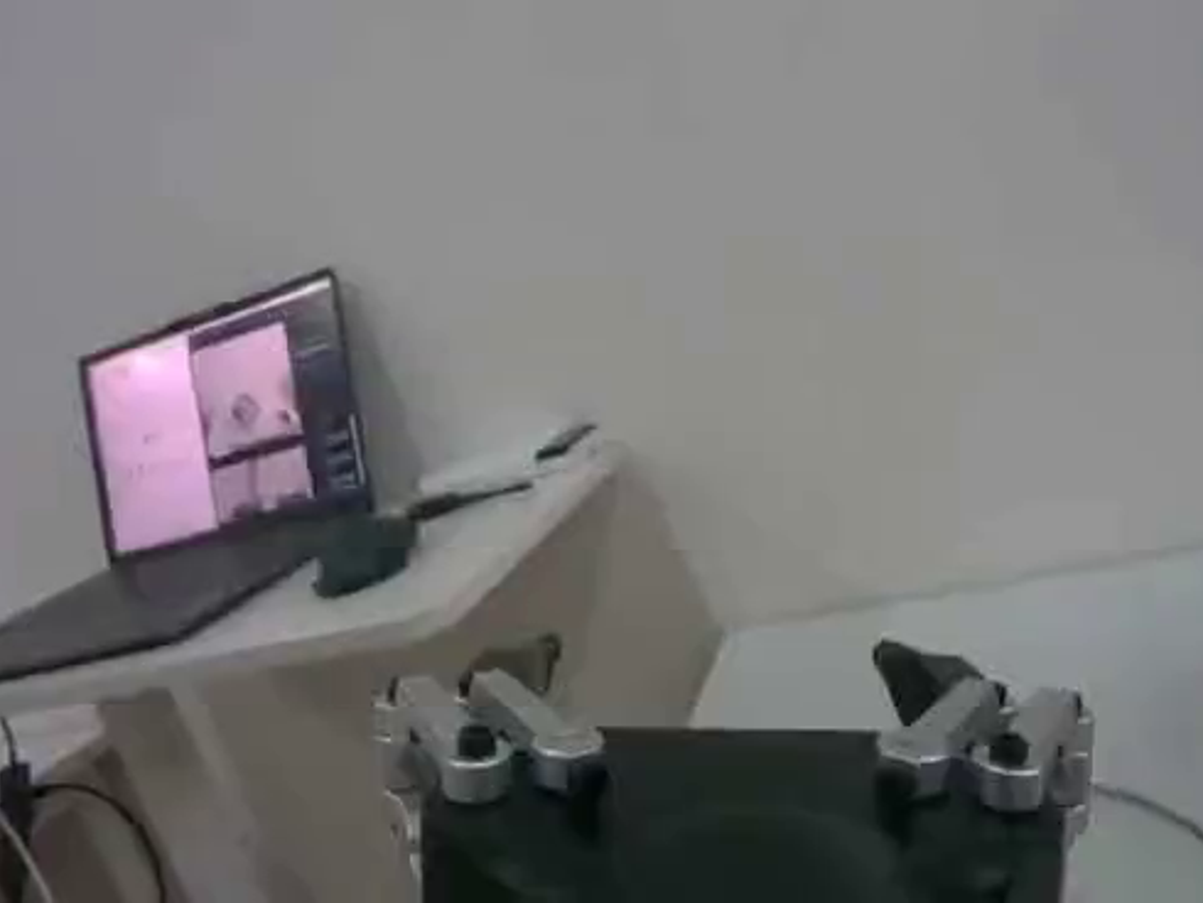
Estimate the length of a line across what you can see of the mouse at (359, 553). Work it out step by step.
Actual span ≈ 7.1 cm
Endpoints: (317, 568), (415, 535)
Span in pixels = √((415 - 317)² + (568 - 535)²) = 103 px
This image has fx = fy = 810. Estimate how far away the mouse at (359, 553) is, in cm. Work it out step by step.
Depth = focal length · actual span / span in pixels = 810 · 7.1 / 103 = 55.8 cm
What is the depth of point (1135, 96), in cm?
61.2
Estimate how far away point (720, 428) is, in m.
0.77
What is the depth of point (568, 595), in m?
0.86
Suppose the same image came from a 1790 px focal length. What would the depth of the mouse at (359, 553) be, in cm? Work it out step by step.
Depth = focal length · actual span / span in pixels = 1790 · 7.1 / 103 = 123.4 cm
